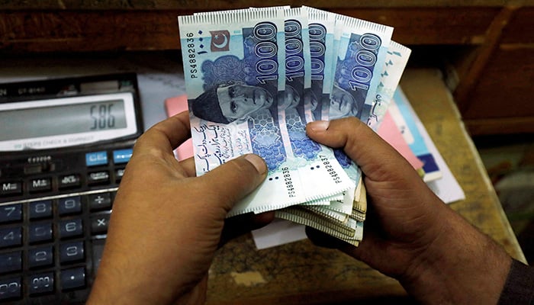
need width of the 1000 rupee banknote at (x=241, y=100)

about 6.5 cm

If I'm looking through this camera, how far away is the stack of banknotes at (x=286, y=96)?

about 50.7 cm

